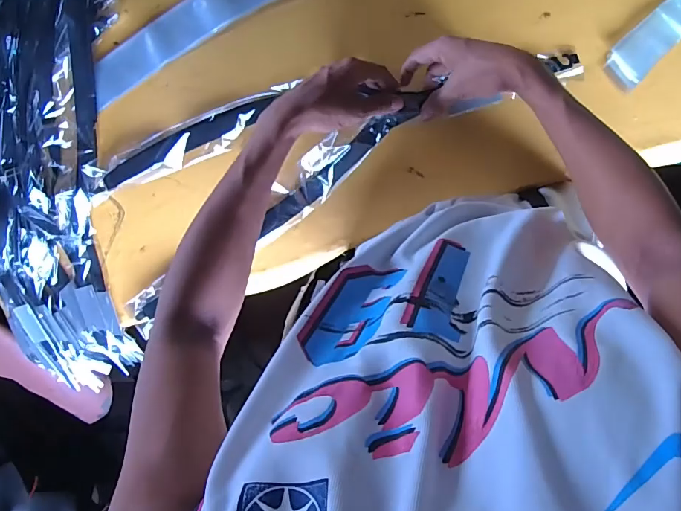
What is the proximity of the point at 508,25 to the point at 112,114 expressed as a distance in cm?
55.2

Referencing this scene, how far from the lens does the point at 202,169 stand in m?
0.578

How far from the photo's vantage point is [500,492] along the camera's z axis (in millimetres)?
171

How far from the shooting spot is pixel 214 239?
15.85 inches

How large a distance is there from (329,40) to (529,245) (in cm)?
35.4

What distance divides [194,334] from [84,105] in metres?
0.409

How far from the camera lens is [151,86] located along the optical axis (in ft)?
1.860

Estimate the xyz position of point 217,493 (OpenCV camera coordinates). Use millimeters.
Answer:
(-70, 124, 214)

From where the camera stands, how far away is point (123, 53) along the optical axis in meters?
0.545

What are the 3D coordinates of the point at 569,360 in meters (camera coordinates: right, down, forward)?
(0.120, 0.058, 0.218)

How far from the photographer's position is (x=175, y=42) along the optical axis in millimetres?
537

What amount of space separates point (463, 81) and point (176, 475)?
0.425 metres

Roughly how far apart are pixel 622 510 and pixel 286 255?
1.674ft

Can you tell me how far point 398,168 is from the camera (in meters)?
0.560

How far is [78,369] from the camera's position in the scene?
2.246 ft

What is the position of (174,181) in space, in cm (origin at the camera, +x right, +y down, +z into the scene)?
(-22.6, -9.6, 58.4)

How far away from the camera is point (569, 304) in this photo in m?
0.275

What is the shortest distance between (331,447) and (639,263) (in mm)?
290
